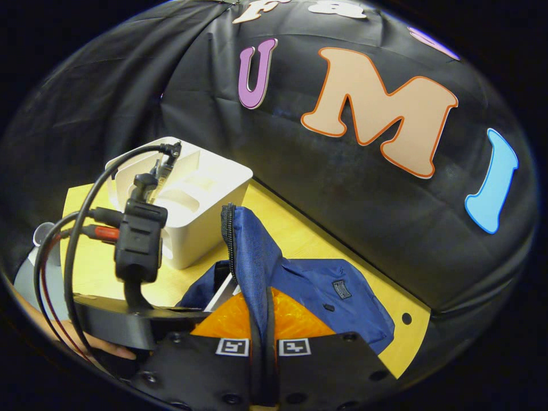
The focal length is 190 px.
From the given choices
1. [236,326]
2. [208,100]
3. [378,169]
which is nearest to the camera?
[236,326]

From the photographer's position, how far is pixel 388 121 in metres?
0.30

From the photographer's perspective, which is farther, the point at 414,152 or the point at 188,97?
the point at 188,97

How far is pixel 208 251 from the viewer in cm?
39.0

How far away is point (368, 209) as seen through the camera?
447mm

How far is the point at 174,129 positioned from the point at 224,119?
371mm

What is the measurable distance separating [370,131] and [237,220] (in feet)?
1.25

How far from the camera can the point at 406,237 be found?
39.4cm

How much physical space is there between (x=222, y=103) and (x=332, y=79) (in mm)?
404

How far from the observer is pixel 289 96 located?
1.394 feet

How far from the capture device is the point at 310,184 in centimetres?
54.0

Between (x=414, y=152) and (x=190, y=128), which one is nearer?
(x=414, y=152)

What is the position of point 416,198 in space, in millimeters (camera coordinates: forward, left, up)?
(339, -345, 23)

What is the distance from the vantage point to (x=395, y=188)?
1.210 ft

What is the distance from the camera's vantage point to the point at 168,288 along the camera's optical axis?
28.8cm

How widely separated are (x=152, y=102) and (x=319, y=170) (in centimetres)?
89.9

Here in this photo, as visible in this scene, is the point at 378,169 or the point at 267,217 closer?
the point at 378,169

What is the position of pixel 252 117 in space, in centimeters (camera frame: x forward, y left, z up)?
(53.0, 6.6, 32.8)

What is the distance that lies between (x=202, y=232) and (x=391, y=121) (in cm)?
47.6

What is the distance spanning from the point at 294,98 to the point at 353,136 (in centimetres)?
20.1

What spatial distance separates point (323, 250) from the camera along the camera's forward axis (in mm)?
530

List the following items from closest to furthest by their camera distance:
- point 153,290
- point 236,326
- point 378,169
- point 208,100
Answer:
1. point 236,326
2. point 153,290
3. point 378,169
4. point 208,100

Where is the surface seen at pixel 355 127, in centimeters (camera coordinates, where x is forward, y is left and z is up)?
(36.2, -19.4, 20.8)
